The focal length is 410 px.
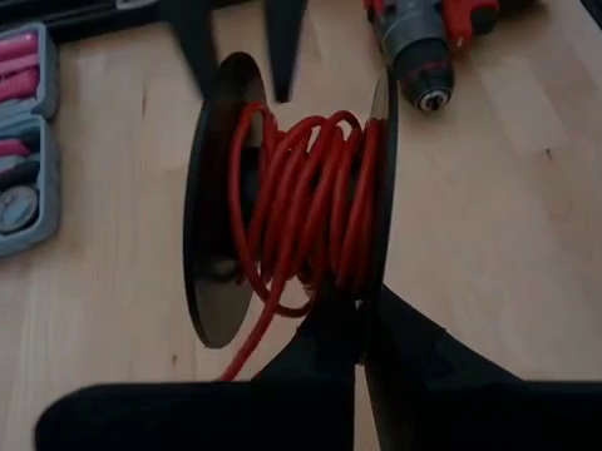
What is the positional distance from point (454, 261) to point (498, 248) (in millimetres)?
32

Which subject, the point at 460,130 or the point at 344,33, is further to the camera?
the point at 344,33

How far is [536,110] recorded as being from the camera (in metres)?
0.314

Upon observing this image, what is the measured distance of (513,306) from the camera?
25.3 cm

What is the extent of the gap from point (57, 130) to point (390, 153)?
39.4 cm

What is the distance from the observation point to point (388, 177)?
0.088 meters

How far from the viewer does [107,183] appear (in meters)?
0.352

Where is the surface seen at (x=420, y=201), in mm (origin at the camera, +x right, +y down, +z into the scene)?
(89, -18, 296)

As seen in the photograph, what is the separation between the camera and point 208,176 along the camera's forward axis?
97mm

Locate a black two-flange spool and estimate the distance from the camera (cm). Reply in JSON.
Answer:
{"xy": [381, 188], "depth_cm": 9.0}

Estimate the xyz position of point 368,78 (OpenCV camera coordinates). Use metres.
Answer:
(0.059, -0.130, 0.356)

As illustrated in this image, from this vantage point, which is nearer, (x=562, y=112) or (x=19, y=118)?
(x=562, y=112)

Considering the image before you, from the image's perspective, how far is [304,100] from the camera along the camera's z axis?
35.7 cm

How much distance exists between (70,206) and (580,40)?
0.457 metres

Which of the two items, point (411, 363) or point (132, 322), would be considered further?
point (132, 322)

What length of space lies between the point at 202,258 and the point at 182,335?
0.207 m

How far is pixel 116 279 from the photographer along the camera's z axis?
30.9cm

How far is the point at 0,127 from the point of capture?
0.365 meters
